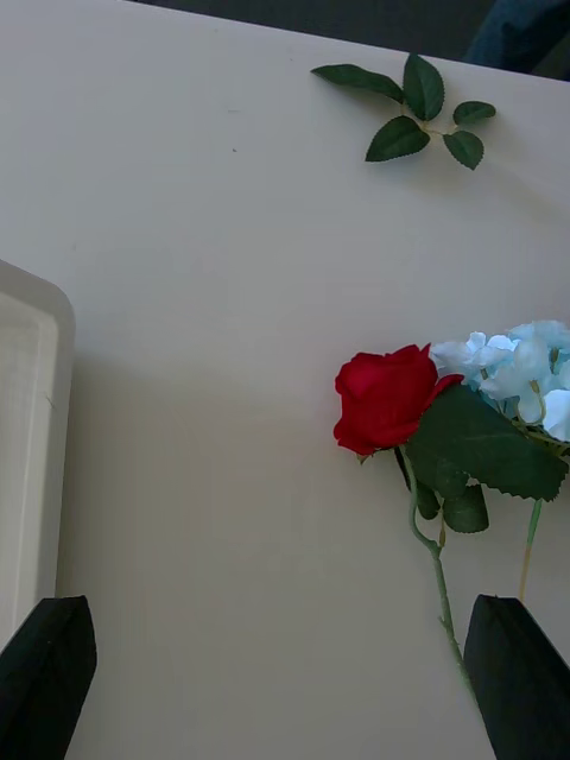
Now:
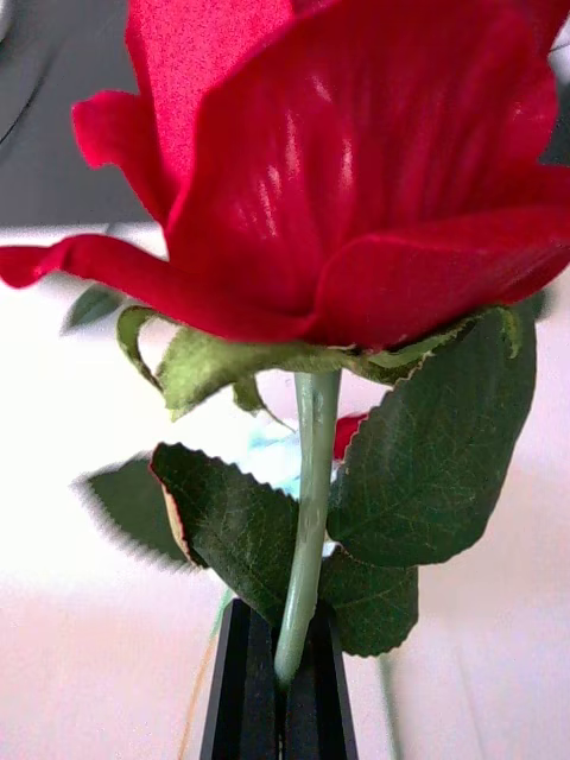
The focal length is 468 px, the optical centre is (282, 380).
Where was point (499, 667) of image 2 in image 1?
out of view
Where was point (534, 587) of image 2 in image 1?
out of view
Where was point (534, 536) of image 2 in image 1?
out of view
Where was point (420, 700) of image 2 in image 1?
out of view
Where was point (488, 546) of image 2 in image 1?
out of view
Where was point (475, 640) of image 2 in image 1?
out of view
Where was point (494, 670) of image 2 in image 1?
out of view
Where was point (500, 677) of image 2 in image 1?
out of view
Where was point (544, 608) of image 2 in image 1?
out of view
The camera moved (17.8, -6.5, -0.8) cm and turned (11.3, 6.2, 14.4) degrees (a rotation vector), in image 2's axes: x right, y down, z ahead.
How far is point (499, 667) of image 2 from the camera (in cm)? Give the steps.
Match in image 1: out of view, so can't triangulate
Estimated depth ≈ 39.2 cm
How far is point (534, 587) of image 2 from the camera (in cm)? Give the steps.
Match in image 1: out of view, so can't triangulate
Estimated depth ≈ 41.9 cm
